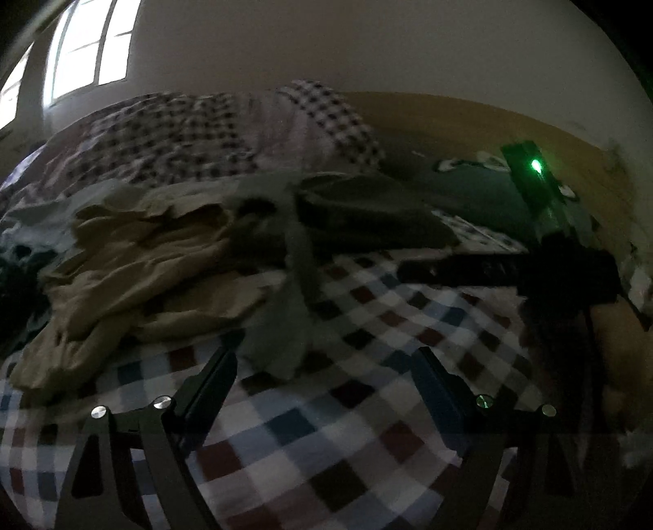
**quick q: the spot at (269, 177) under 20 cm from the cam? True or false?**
false

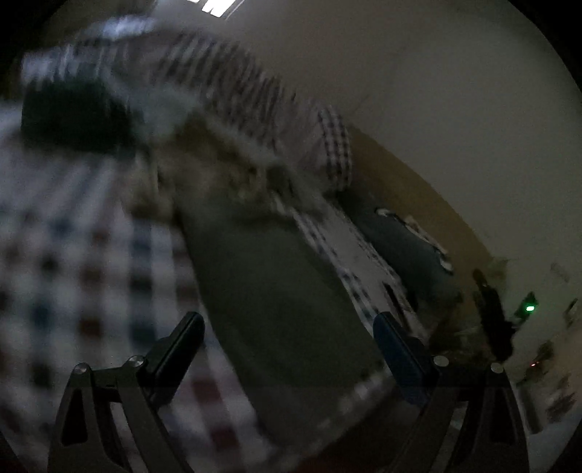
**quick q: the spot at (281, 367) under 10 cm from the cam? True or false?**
false

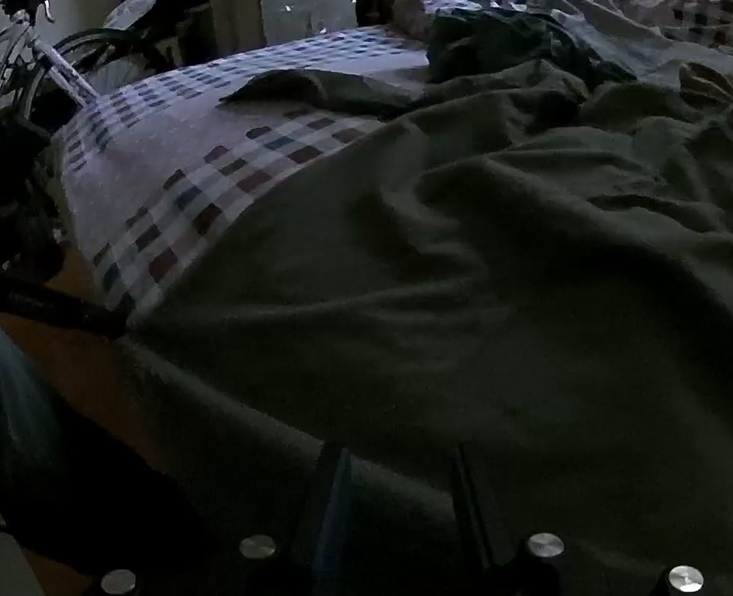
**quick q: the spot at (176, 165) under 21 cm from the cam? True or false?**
false

